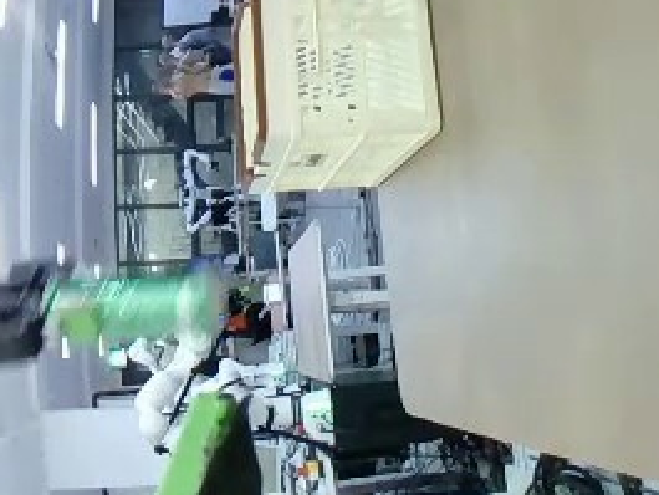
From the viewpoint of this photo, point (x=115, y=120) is 523.9 cm away.
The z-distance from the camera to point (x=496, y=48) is 79.2 cm.
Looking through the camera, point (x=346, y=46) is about 94.9 cm away.
